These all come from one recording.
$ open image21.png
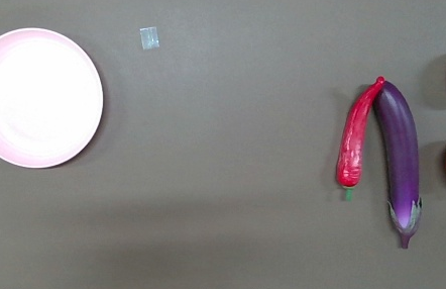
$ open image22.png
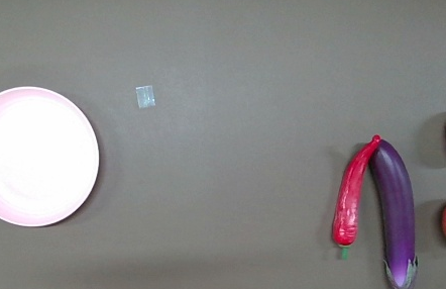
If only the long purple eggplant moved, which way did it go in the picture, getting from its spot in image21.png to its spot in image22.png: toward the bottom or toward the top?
toward the bottom

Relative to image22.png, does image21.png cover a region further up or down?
down

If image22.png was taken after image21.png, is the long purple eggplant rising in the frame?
no

